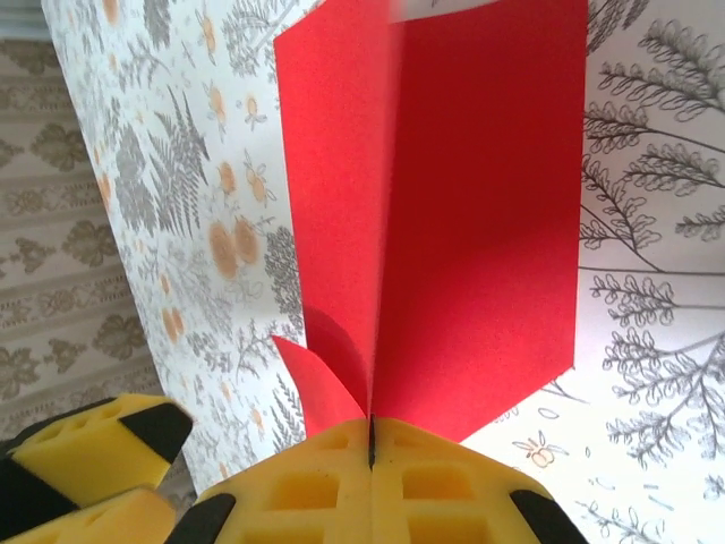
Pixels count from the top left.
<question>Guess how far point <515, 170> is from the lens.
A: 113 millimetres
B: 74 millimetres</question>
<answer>A: 113 millimetres</answer>
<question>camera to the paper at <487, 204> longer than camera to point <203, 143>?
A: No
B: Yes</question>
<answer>A: No</answer>
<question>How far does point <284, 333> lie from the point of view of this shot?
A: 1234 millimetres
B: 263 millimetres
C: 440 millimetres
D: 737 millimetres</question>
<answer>B: 263 millimetres</answer>
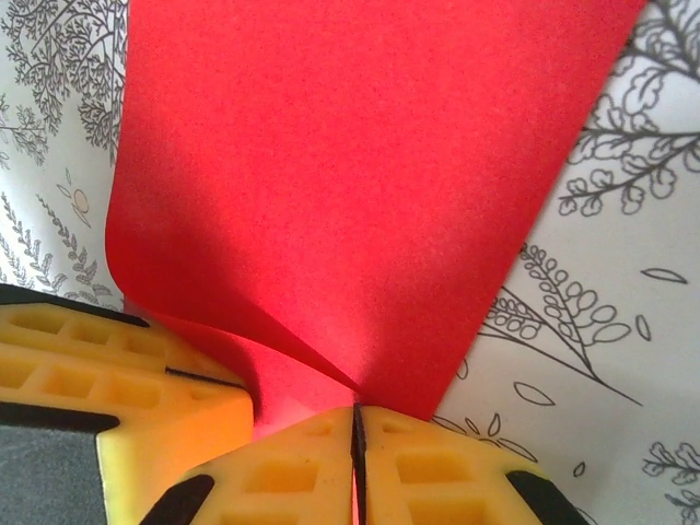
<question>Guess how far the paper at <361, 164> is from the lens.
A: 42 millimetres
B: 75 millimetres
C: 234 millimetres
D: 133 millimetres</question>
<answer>B: 75 millimetres</answer>
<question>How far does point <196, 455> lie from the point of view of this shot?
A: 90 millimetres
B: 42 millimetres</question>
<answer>A: 90 millimetres</answer>
